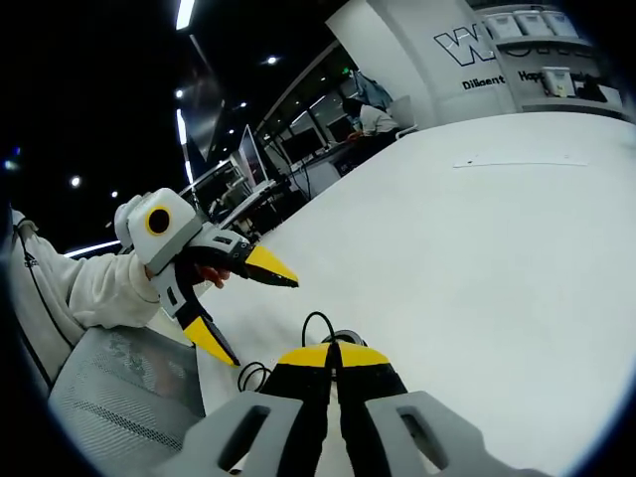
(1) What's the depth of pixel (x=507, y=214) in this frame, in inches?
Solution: 7.0 inches
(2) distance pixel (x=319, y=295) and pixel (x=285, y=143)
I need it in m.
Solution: 2.624 meters
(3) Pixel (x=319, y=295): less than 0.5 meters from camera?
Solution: yes
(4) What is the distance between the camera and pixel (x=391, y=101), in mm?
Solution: 1888 millimeters
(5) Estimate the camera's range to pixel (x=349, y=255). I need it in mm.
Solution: 291 millimeters
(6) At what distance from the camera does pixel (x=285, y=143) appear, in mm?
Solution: 2444 millimeters
